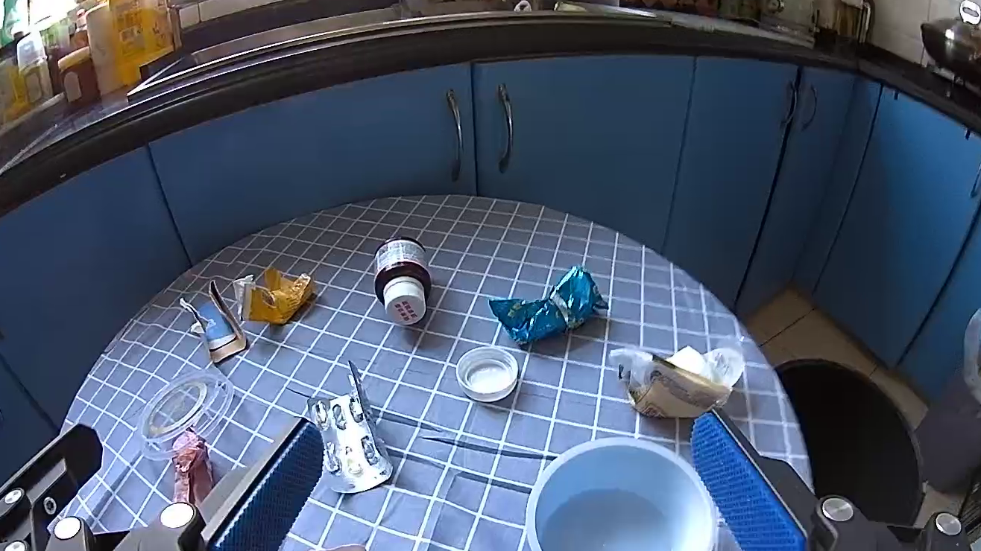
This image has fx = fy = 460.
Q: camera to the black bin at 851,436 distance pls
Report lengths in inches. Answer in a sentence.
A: The black bin at 851,436 has a depth from the camera of 15.4 inches.
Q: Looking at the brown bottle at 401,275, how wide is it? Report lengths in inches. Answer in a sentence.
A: The brown bottle at 401,275 is approximately 1.8 inches in width.
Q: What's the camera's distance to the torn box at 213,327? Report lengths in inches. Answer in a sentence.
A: The distance between the lens and the torn box at 213,327 is 13.3 inches.
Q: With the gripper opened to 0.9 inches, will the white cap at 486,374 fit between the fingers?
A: No
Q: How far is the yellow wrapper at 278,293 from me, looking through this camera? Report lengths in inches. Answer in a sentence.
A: The depth of the yellow wrapper at 278,293 is 13.8 inches.
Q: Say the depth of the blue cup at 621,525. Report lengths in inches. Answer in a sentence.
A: The blue cup at 621,525 sits 8.8 inches from the camera.
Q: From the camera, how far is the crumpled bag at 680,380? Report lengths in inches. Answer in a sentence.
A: The crumpled bag at 680,380 sits 9.9 inches from the camera.
